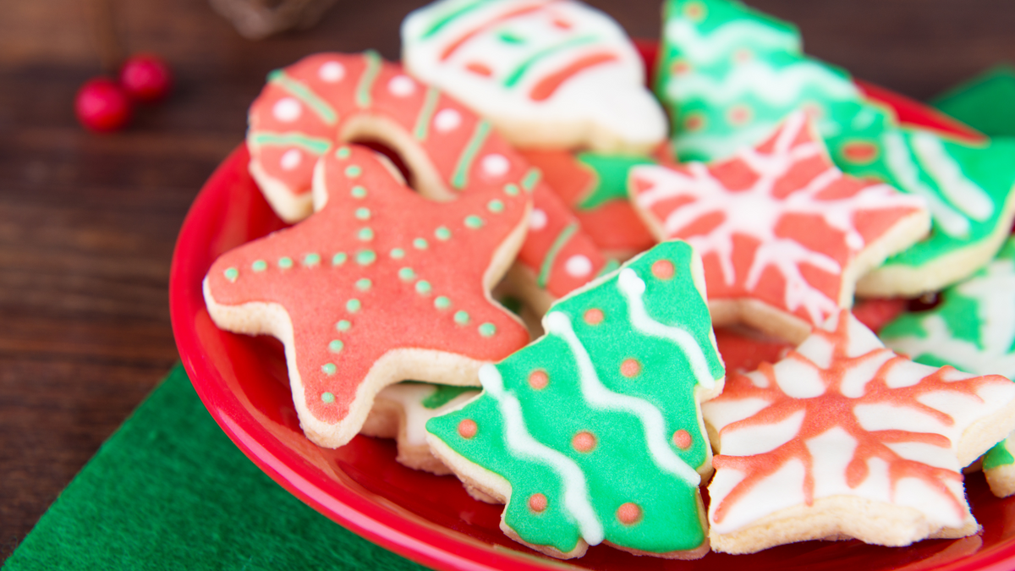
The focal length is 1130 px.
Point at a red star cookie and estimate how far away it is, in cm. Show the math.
Location: (375, 289)
Opposite edges: (219, 326), (521, 241)
Apparent span = √((521 − 219)² + (326 − 241)²) = 314 px
Real span ≈ 6.8 cm
Distance = focal length × real span / apparent span = 1130 × 6.8 / 314 = 24.5 cm
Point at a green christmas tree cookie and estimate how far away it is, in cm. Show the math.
Location: (600, 415)
Opposite edges: (527, 544), (694, 254)
Apparent span = √((694 − 527)² + (544 − 254)²) = 335 px
Real span ≈ 6.8 cm
Distance = focal length × real span / apparent span = 1130 × 6.8 / 335 = 22.9 cm
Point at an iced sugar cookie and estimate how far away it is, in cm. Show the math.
Location: (417, 140)
Opposite edges: (265, 89), (603, 259)
Apparent span = √((603 − 265)² + (259 − 89)²) = 378 px
Real span ≈ 9.5 cm
Distance = focal length × real span / apparent span = 1130 × 9.5 / 378 = 28.4 cm
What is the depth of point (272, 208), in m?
0.28
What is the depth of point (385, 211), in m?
0.26
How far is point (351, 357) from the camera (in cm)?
23.4
